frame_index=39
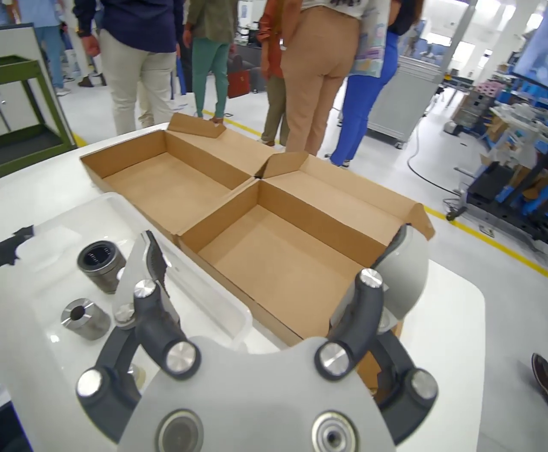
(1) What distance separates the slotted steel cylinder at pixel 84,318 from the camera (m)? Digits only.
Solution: 0.234
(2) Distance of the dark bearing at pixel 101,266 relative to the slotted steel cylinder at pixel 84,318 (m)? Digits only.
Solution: 0.064
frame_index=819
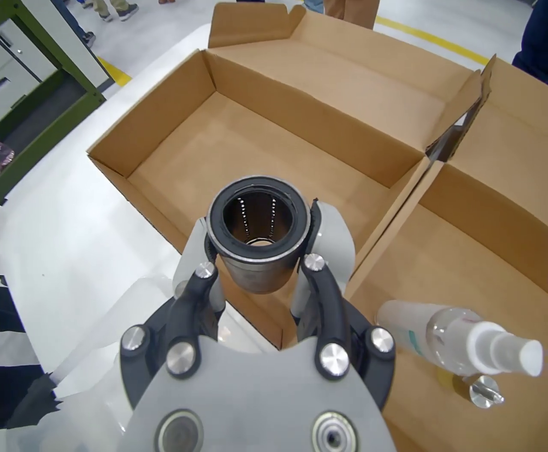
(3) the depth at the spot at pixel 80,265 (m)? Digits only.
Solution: 0.272
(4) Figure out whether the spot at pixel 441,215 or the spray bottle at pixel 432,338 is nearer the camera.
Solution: spray bottle at pixel 432,338
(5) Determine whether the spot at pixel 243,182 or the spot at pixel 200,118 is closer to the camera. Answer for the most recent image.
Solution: spot at pixel 243,182
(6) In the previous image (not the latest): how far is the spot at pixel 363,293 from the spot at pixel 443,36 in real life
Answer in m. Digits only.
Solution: 3.948
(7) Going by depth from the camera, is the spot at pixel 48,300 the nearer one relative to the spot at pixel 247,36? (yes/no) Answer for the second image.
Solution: Yes
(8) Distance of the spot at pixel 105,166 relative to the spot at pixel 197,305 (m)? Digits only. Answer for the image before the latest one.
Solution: 0.403
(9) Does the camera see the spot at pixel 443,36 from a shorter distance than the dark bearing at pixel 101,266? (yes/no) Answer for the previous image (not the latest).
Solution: No
